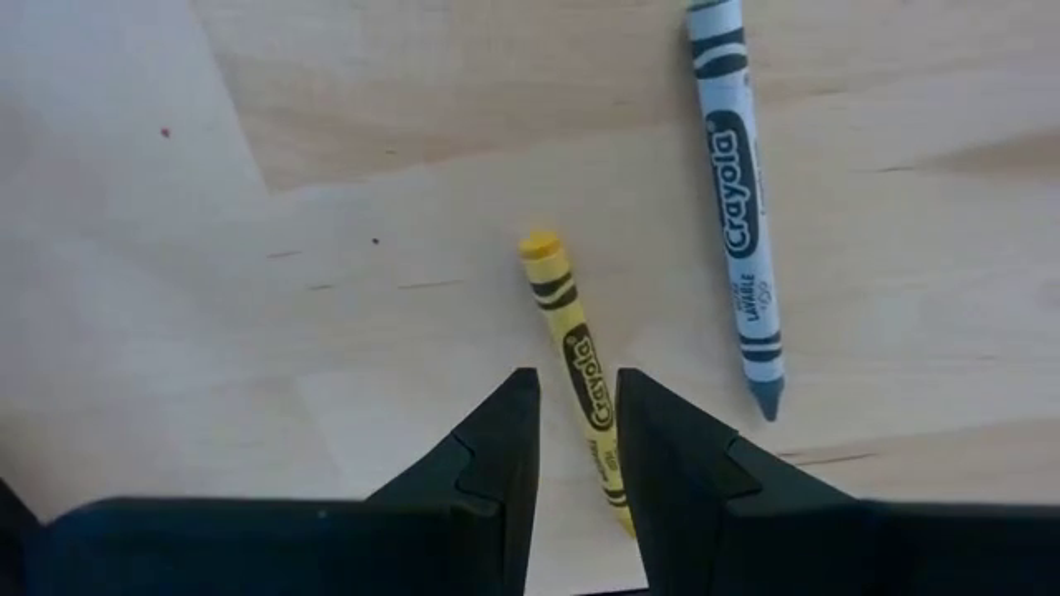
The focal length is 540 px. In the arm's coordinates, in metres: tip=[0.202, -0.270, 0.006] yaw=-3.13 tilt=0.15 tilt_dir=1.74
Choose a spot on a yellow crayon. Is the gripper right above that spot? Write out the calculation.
Yellow crayon: at (542, 254)
Where the gripper would land: (577, 358)
Error right in the picture ≈ -0.008 m
Error up in the picture ≈ 0.025 m
Picture right, in the arm's axes = (cos(yaw), sin(yaw)) = (cos(-3.13), sin(-3.13)) = (-1.000, -0.012)
Picture up, in the arm's axes = (-sin(yaw), cos(yaw)) = (0.012, -1.000)
Move = error right × picture right + error up × picture up = -0.008 × (-1.000, -0.012) + 0.025 × (0.012, -1.000) = (0.008, -0.025) m
New position = tip + move = (0.202, -0.270) + (0.008, -0.025) = (0.210, -0.295) m
Distance to move = √(0.008² + (-0.025)²) = 0.026 m
Lined up (within 0.02 m)? 0.026 ≥ 0.02, so no
